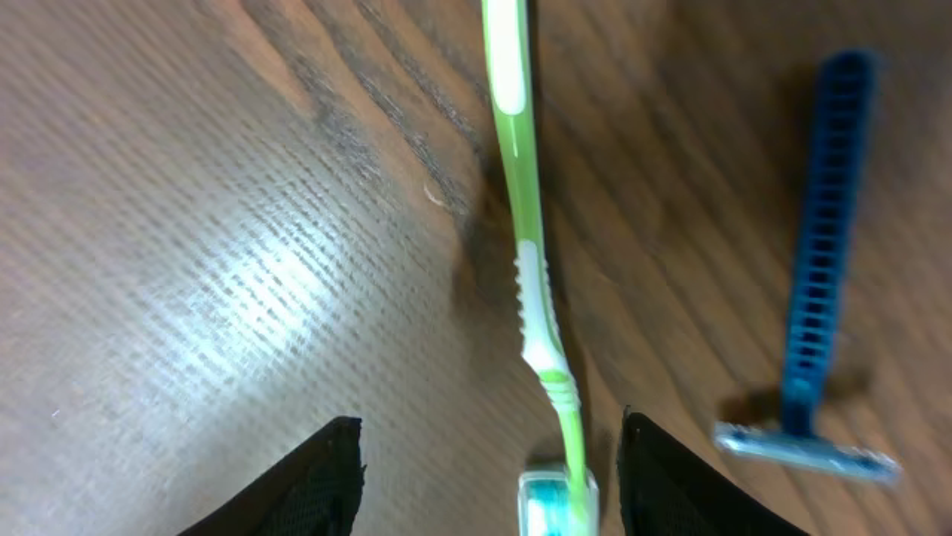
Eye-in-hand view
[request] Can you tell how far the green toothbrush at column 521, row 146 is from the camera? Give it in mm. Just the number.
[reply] 122
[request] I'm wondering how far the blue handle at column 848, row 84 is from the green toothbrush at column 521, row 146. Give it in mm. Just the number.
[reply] 81
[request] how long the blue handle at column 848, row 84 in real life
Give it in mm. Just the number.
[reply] 106
